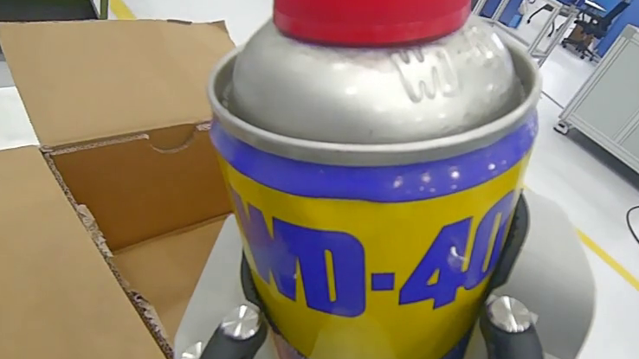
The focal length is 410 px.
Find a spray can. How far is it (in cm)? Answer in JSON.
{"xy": [376, 122], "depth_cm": 6.1}
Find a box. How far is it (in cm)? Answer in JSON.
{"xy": [33, 281], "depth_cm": 24.8}
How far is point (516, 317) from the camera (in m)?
0.082
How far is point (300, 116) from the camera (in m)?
0.064
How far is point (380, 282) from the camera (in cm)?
7.6
